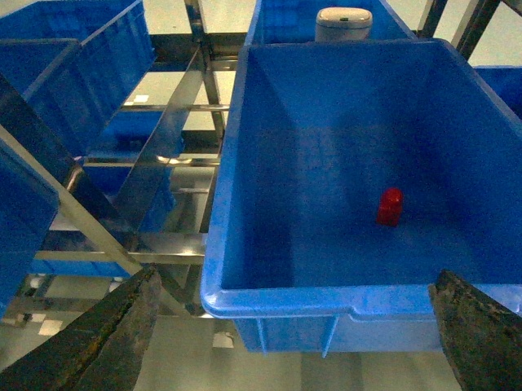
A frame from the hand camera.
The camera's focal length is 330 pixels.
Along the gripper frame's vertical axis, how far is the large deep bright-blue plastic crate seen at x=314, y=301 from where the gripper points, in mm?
For the arm to point straight at the large deep bright-blue plastic crate seen at x=314, y=301, its up/down shift in the gripper's own frame is 119 millimetres down.
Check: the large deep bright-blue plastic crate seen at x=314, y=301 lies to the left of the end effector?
No
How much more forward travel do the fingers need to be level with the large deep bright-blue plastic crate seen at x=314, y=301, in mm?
The large deep bright-blue plastic crate seen at x=314, y=301 lies ahead of the gripper tips, along the gripper axis, by 100 millimetres.
